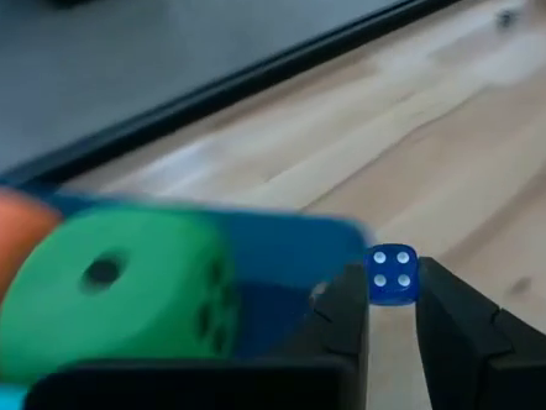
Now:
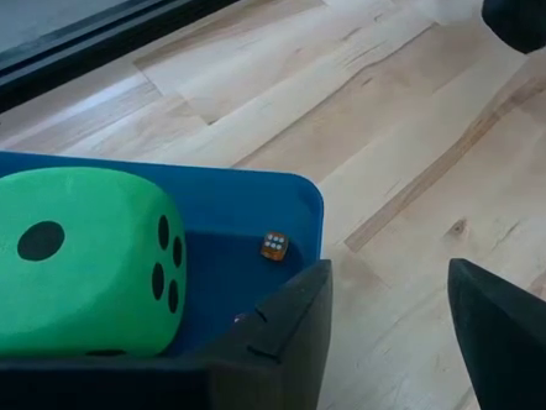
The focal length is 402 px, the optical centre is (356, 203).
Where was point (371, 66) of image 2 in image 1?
[425, 124]
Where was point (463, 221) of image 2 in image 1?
[527, 280]
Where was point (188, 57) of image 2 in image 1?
[255, 120]
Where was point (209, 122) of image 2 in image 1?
[269, 177]
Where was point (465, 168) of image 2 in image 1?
[525, 223]
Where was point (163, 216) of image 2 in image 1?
[216, 257]
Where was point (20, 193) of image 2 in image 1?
[93, 228]
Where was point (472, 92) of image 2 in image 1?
[530, 147]
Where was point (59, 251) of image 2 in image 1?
[118, 281]
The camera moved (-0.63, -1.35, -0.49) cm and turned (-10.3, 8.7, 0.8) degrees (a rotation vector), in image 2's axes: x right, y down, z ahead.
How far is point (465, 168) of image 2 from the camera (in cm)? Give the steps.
Same point in image 1: (525, 223)
Lens distortion: small
Without the rotation = (525, 223) rotated by (10.3, -8.7, -0.8) degrees = (458, 149)
Parallax in y = 149 - 168 = -19 px
Pixels from centre = 149 - 203 = -54 px
Depth = (focal length * move down - pixels from centre * move ahead) / parallax = (402 * (-1.35) - (-54) * (-0.49)) / (-19) = (-542.7 - 26.46) / (-19) = -569.16 / (-19) = 30.0 cm
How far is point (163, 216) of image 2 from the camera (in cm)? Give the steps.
Same point in image 1: (216, 257)
Lens distortion: small
Without the rotation = (216, 257) rotated by (10.3, -8.7, -0.8) degrees = (145, 188)
Parallax in y = 188 - 216 = -28 px
Pixels from centre = 188 - 203 = -15 px
Depth = (focal length * move down - pixels from centre * move ahead) / parallax = (402 * (-1.35) - (-15) * (-0.49)) / (-28) = (-542.7 - 7.35) / (-28) = -550.05 / (-28) = 19.6 cm
